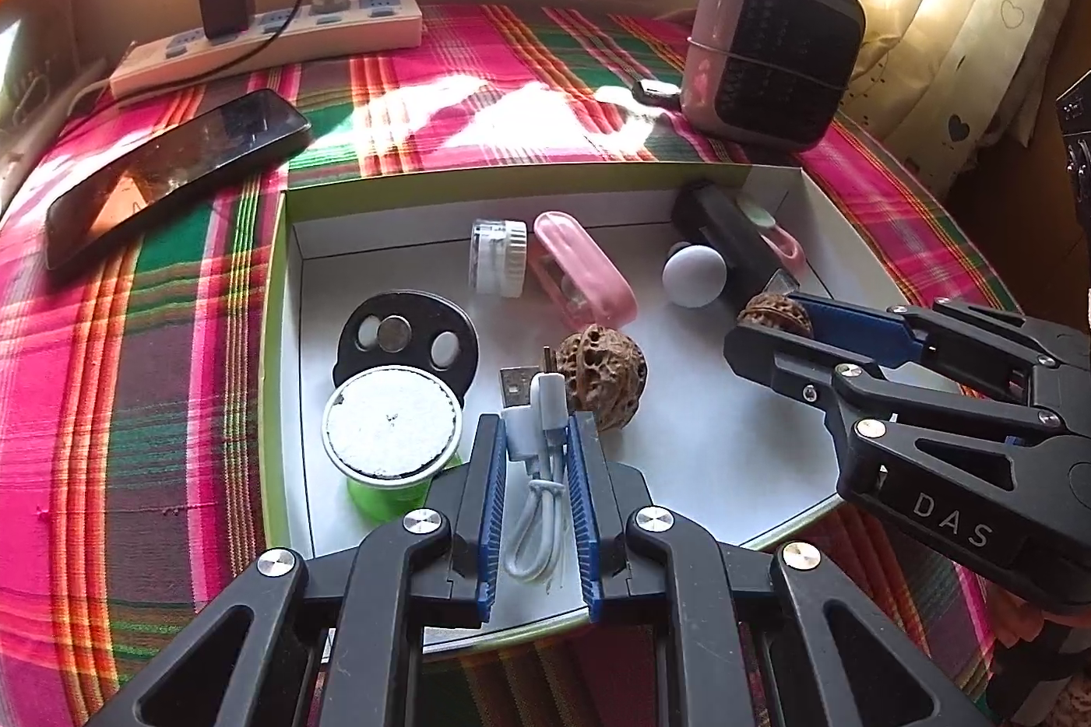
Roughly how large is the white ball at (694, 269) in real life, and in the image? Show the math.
Actual size ≈ 2.4 cm
Endpoints: (694, 245), (694, 307)
Apparent size = 307 - 245 = 62 px
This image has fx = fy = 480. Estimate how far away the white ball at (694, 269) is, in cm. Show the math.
Depth = focal length × actual size / apparent size = 480 × 2.4 / 62 = 18.6 cm
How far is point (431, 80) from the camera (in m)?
0.282
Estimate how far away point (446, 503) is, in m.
0.086
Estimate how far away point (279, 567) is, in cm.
6.3
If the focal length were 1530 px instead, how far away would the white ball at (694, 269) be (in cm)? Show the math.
Depth = focal length × actual size / apparent size = 1530 × 2.4 / 62 = 59.2 cm
